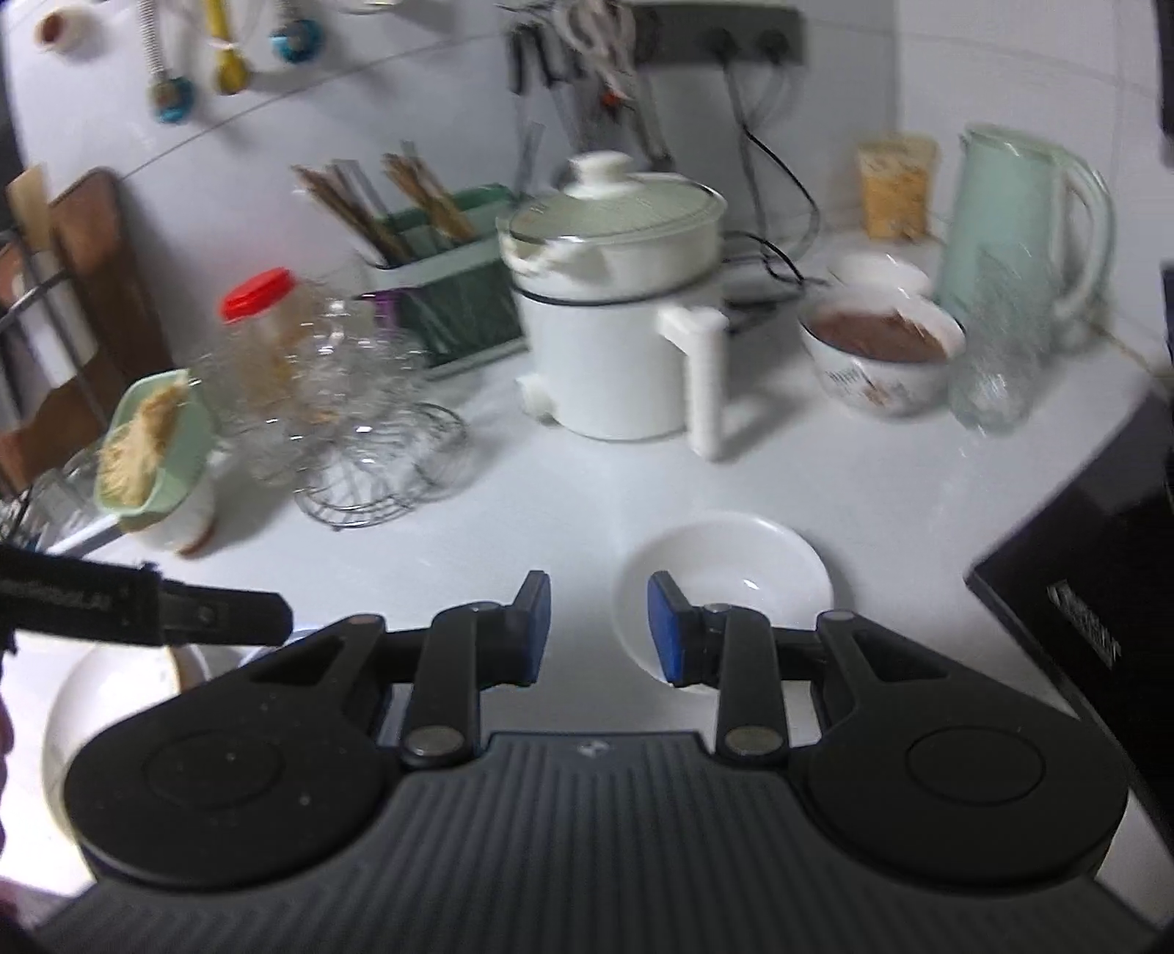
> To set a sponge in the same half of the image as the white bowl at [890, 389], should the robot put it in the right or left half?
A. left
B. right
B
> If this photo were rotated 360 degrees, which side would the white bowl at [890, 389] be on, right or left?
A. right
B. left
A
